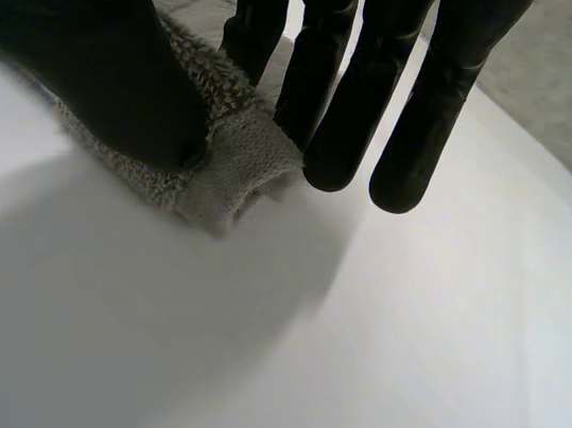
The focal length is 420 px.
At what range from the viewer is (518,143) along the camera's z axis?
0.489 meters

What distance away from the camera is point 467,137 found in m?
0.375

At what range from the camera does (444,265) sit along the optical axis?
0.701 feet

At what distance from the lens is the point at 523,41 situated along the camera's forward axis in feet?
1.763

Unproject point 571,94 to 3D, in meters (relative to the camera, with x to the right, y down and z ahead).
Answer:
(0.366, -0.154, 0.543)

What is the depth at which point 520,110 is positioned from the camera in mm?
574

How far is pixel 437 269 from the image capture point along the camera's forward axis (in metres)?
0.209

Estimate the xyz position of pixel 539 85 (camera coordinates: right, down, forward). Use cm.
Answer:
(33.2, -16.9, 55.2)

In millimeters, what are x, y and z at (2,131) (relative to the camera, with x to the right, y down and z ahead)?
(-85, -25, 120)

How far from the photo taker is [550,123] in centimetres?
56.7

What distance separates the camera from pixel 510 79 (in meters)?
0.563

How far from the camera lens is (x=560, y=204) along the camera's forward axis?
41.3 centimetres
